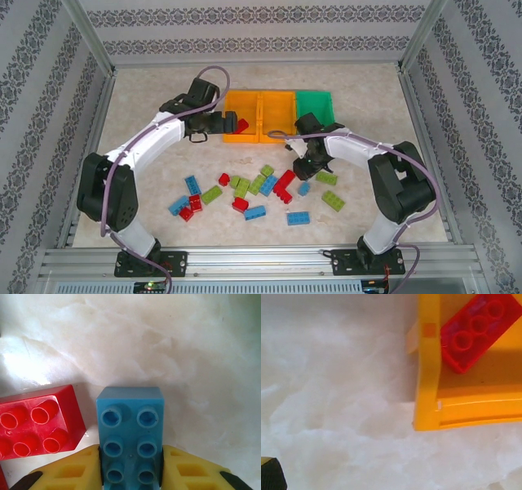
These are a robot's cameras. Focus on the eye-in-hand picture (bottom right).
What depth does the camera see the red lego near (481, 326) at?
Answer:
0.211 meters
Left or right of the gripper: the red lego near (481, 326)?
Answer:
right
Homework: in the wrist camera image, how far above or below the gripper axis is the red lego near (481, 326)?
Answer:
0.002 meters up
